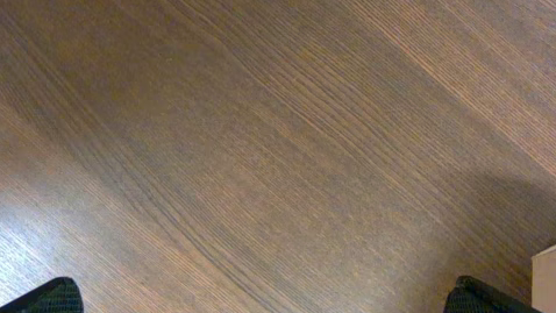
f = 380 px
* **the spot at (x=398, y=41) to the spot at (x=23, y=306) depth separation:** 11.2 in
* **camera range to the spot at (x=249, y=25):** 14.2 in
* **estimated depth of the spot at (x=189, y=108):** 14.2 in
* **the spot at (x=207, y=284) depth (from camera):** 14.1 in
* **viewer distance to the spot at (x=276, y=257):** 14.1 in
